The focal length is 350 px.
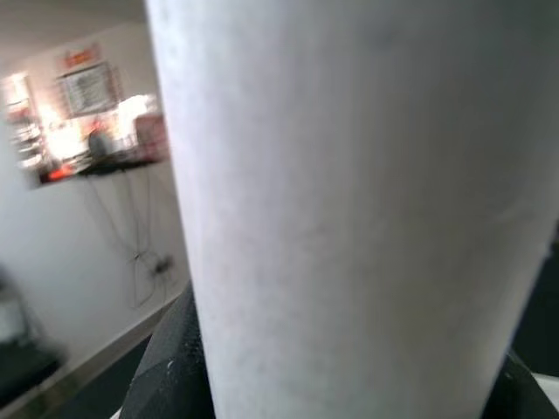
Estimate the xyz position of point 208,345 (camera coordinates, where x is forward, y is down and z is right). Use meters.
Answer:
(0.062, 0.025, -0.013)

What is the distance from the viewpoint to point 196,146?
5.0cm

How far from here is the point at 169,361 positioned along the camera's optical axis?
0.204 feet

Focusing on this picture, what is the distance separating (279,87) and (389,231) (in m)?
0.02

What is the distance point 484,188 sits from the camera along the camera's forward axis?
45 millimetres

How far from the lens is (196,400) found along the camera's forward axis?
0.06 metres

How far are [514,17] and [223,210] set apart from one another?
4.2 centimetres

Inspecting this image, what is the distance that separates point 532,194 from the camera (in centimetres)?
4.7

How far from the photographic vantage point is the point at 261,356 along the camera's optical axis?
0.06m

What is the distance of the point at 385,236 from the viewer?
4.7 cm

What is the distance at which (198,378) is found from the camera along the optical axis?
6.2 cm

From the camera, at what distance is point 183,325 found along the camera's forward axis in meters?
0.07

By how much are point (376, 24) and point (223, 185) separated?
0.03m

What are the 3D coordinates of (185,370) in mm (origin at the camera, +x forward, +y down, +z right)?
(61, 29, -16)

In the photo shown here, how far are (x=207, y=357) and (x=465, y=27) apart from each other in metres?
0.06

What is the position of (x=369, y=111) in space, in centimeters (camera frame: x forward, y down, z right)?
(4.1, -1.1, 1.0)

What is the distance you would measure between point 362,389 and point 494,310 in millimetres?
24
